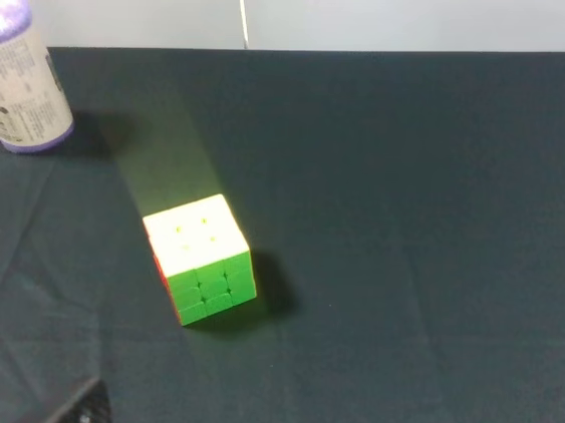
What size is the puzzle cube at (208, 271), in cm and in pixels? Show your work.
True size ≈ 7.8 cm
Endpoints: (182, 205), (223, 308)
Apparent size = sqrt((223 - 182)^2 + (308 - 205)^2) = 111 px
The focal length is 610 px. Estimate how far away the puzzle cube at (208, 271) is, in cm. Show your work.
Distance from the camera = focal length * true size / apparent size = 610 * 7.8 / 111 = 42.9 cm
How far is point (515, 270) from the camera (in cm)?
46.5
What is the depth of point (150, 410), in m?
0.387
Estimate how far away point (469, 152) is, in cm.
55.0
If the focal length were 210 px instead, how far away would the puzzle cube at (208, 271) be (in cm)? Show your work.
Distance from the camera = focal length * true size / apparent size = 210 * 7.8 / 111 = 14.8 cm
